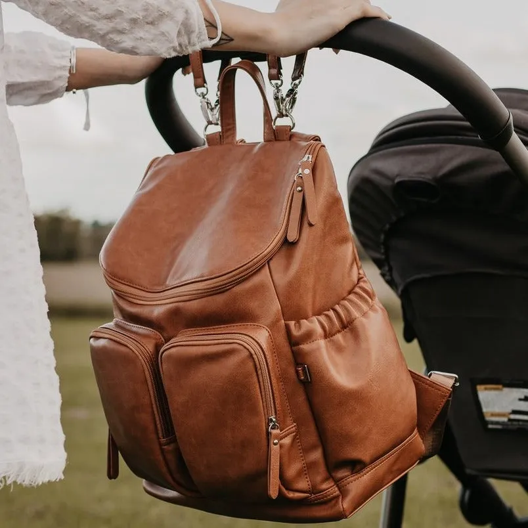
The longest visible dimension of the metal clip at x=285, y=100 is 2.3 inches.
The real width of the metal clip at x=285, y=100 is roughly 1.0 inches.
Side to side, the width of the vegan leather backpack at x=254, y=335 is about 11.9 inches.
